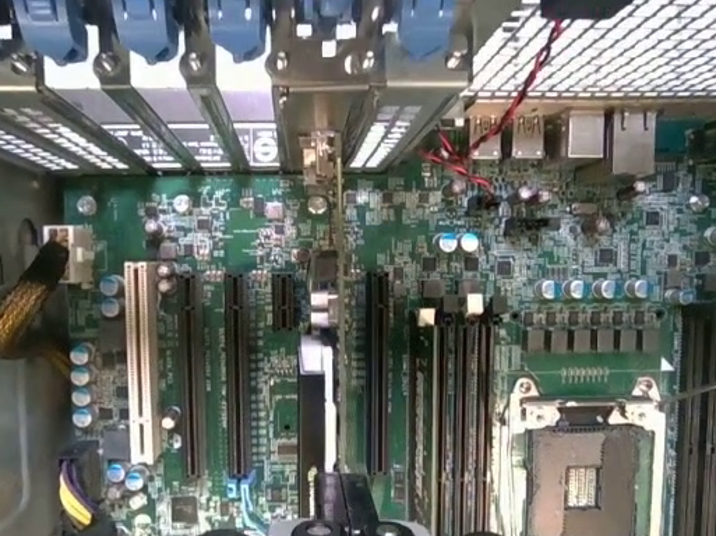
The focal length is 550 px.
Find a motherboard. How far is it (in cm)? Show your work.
Location: (512, 317)
Endpoints: (73, 366), (679, 366)
Apparent size = 679 - 73 = 606 px
True size ≈ 27.1 cm
Distance = focal length × true size / apparent size = 550 × 27.1 / 606 = 24.6 cm
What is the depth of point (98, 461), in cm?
24.0
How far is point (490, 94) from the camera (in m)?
0.194
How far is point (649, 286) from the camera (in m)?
0.239
